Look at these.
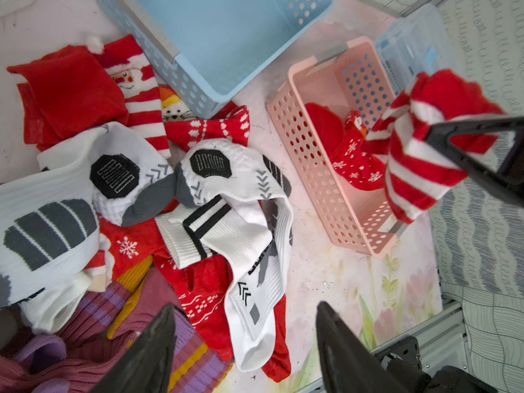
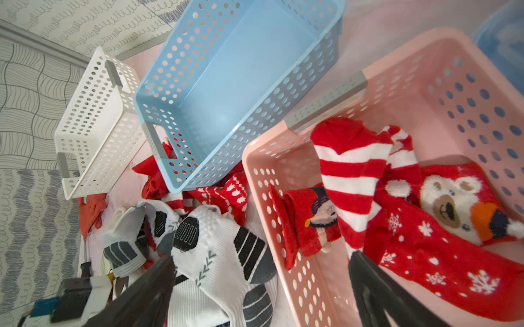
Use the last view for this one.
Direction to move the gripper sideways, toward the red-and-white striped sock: right.
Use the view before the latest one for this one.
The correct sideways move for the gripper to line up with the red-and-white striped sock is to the left.
